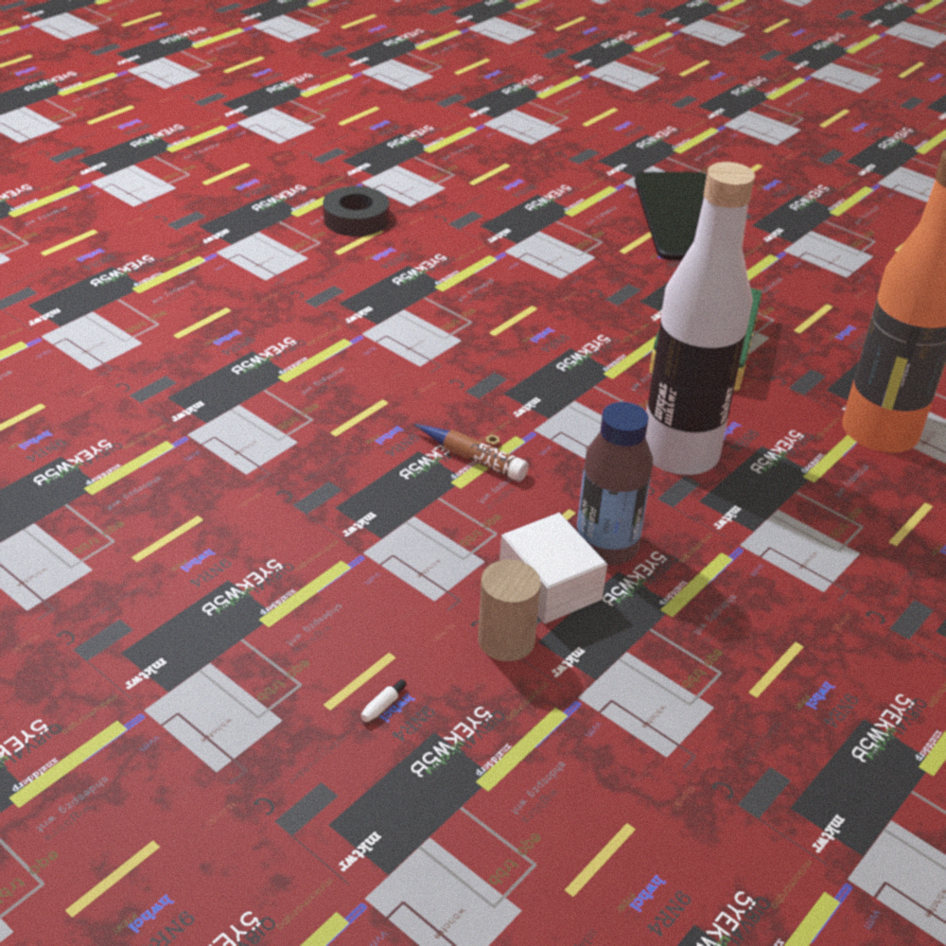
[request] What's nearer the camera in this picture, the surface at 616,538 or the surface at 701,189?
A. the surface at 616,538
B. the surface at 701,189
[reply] A
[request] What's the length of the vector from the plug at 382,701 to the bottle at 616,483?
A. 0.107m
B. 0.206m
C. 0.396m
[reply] B
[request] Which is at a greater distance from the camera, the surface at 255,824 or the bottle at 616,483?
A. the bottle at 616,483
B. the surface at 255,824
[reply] A
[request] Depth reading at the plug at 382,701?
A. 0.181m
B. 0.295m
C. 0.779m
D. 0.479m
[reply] C
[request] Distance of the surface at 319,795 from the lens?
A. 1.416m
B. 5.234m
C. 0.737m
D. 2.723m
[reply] C
